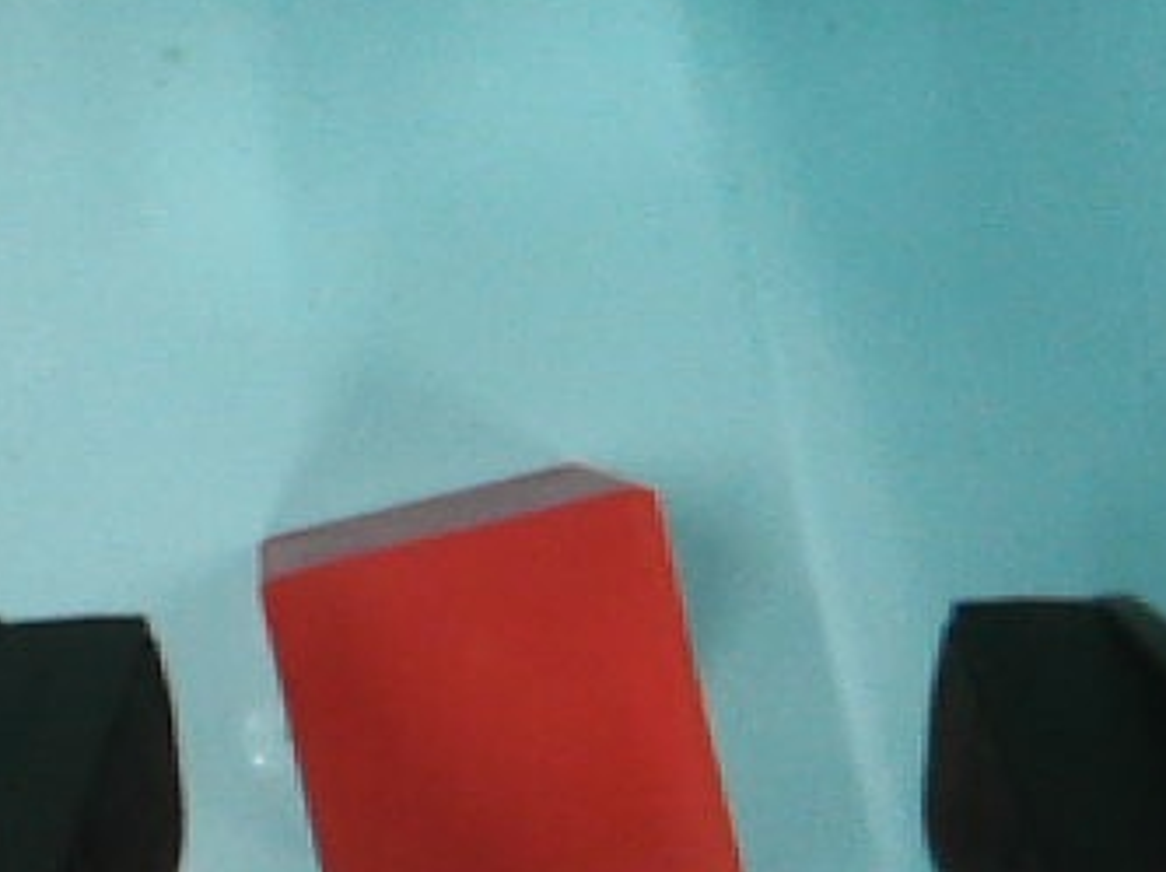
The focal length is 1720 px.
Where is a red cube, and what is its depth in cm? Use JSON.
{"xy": [502, 730], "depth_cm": 15.1}
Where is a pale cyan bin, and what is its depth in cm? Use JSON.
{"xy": [117, 106], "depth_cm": 18.4}
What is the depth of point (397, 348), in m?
0.187
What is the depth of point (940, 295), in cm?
19.7
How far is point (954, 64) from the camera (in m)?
0.199
